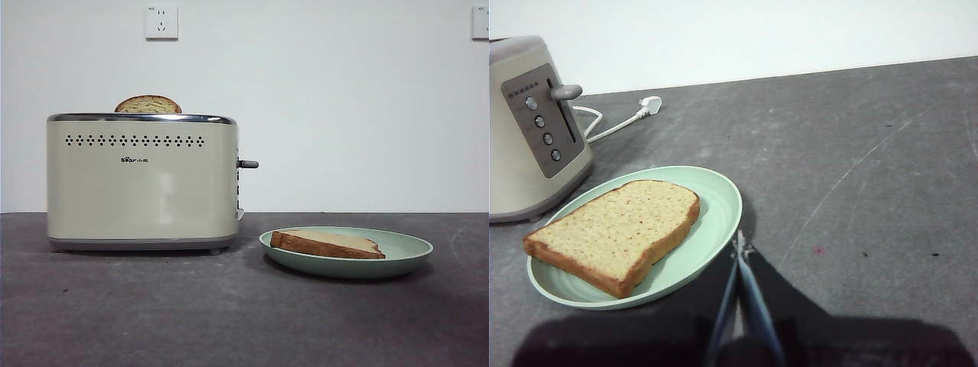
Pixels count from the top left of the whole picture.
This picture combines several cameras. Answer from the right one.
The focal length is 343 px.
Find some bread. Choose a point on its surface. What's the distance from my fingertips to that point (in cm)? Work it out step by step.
Where the fingertips would meet: at (739, 249), depth ≈ 13.4 cm
Bread: at (615, 230), depth ≈ 31.4 cm
Ahead = object depth - fingertip depth = 31.4 - 13.4 = 18.0 cm
Right of the fingertips ≈ -11.3 cm
Down from the fingertips ≈ 1.8 cm
Distance = √(ahead² + right² + down²) = √(18.0² + (-11.3)² + 1.8²) = 21.3 cm
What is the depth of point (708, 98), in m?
0.685
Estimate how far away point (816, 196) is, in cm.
35.7
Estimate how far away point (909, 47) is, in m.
0.664
